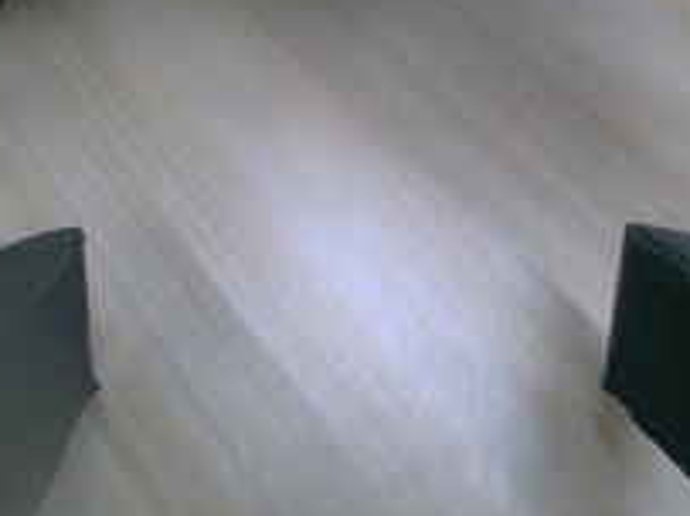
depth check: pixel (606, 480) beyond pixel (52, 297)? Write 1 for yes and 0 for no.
1

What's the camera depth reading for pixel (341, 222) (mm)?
around 119 mm

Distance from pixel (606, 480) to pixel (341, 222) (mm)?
around 53 mm

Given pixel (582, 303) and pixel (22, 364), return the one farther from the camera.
pixel (582, 303)

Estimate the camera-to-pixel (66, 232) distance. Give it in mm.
around 86 mm

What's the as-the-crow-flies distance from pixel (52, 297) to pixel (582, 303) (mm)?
around 78 mm

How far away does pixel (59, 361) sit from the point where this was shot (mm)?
around 80 mm

